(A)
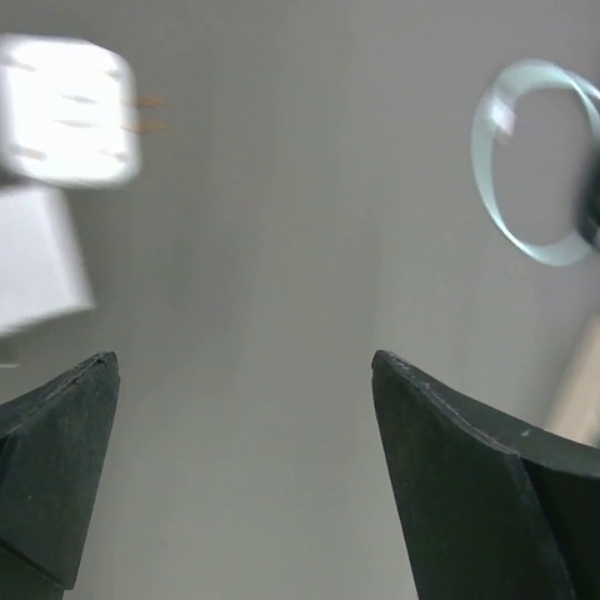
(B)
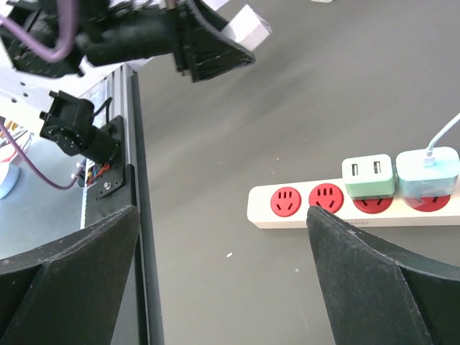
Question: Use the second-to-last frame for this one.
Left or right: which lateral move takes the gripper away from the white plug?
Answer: Right

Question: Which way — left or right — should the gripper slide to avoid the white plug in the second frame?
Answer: Left

